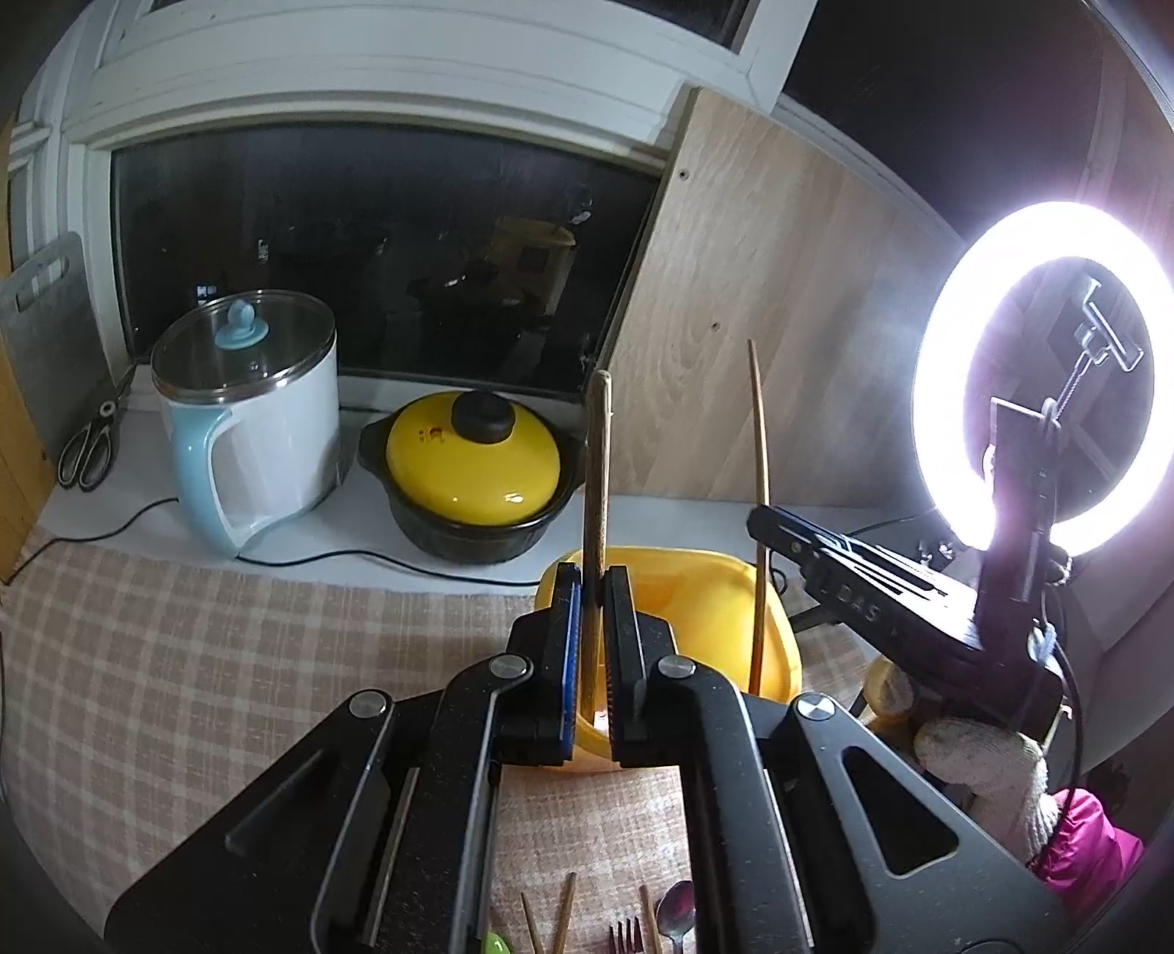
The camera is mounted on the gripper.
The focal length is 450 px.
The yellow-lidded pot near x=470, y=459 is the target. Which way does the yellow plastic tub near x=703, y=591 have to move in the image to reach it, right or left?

Left

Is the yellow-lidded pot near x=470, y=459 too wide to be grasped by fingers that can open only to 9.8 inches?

No

